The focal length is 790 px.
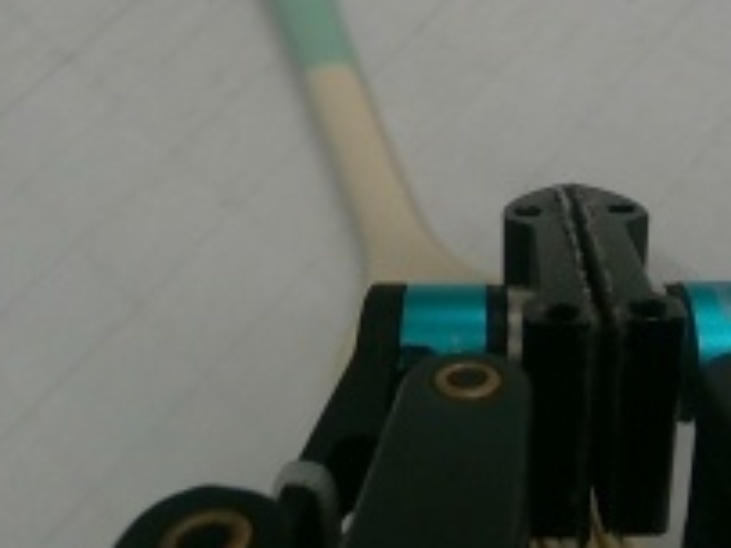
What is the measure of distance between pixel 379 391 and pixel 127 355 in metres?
0.071

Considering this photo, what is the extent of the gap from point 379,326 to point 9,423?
0.266 feet

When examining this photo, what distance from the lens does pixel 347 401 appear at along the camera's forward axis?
7.8 centimetres

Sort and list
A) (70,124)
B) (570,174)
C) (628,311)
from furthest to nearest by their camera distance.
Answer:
(70,124) → (570,174) → (628,311)

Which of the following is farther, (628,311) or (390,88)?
(390,88)

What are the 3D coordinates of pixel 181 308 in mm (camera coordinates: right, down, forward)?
(-30, 5, 137)

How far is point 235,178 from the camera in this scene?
145mm

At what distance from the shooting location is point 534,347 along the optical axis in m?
0.075

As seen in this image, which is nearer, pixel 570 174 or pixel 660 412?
pixel 660 412

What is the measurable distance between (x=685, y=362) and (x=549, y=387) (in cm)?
1.4

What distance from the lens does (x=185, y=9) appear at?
167mm

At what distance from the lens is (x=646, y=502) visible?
0.076 metres

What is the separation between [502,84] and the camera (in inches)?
5.37

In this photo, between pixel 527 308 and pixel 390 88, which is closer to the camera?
pixel 527 308

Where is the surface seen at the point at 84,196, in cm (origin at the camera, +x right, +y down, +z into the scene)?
(-5.1, -1.5, 15.3)

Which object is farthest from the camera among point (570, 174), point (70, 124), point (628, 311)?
point (70, 124)

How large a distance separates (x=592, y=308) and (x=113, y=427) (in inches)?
3.32

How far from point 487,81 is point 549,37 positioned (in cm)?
1.4

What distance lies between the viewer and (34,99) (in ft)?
0.551

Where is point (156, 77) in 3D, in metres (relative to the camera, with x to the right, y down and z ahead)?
(-0.041, -0.039, 0.161)

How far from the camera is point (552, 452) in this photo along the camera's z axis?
7.6 centimetres

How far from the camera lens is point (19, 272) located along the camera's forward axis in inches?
5.90
